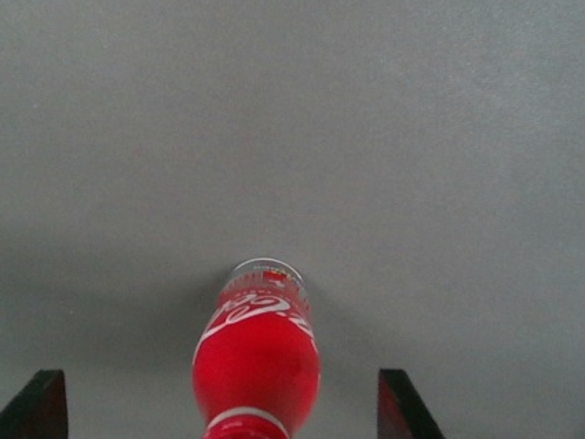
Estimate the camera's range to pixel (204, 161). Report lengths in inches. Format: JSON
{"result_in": 12.4}

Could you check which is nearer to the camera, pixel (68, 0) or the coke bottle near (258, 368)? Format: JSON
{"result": "coke bottle near (258, 368)"}

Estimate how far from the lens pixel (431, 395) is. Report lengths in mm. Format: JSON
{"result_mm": 339}

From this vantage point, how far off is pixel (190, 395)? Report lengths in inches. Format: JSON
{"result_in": 13.1}

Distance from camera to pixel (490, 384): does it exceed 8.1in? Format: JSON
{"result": true}

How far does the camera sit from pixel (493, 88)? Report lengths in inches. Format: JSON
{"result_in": 12.5}

